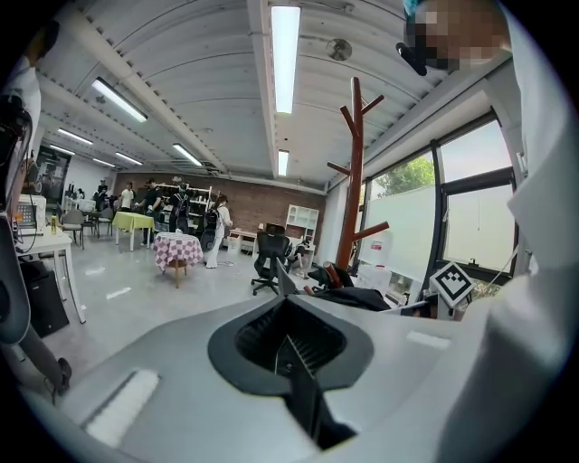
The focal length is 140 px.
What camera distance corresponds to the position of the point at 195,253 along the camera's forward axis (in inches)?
72.09

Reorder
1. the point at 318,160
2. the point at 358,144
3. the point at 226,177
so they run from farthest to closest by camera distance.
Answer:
the point at 226,177 > the point at 318,160 > the point at 358,144

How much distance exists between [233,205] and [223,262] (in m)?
2.295

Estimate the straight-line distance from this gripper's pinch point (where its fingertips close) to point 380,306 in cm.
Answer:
21.4

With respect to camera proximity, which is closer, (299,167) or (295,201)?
(299,167)

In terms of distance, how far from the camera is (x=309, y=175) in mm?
4336

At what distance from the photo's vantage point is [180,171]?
14.280 feet

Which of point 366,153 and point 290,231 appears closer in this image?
point 366,153

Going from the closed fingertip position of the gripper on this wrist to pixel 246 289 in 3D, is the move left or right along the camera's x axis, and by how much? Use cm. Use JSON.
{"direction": "left", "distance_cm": 67.4}

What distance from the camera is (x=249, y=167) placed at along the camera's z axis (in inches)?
167.67

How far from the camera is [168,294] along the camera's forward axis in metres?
1.403

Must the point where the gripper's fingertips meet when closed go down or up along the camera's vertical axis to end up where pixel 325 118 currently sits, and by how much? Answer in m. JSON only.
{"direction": "up", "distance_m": 1.836}

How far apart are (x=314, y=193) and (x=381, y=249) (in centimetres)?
362.1

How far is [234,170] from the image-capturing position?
4.508 meters

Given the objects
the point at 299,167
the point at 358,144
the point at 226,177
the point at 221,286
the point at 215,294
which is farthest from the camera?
the point at 226,177

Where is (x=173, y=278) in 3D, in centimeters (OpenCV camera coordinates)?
(-189.1, 82.4, 183.3)

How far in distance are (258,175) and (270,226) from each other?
10.848 feet

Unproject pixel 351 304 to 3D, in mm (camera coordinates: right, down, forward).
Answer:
(122, 140, 221)

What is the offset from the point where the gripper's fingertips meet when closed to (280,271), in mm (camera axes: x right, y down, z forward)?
(-55, 338, 1107)

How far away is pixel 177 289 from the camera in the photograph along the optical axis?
1.581 metres

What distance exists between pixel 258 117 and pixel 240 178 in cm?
284.4

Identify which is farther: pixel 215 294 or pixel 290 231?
pixel 290 231

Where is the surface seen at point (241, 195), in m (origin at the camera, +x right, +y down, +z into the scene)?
(-1.619, -1.207, 4.710)

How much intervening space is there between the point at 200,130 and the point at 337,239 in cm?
457.7

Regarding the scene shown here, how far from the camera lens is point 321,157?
308.1 cm

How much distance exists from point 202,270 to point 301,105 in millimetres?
3414

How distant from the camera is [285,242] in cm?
197.8
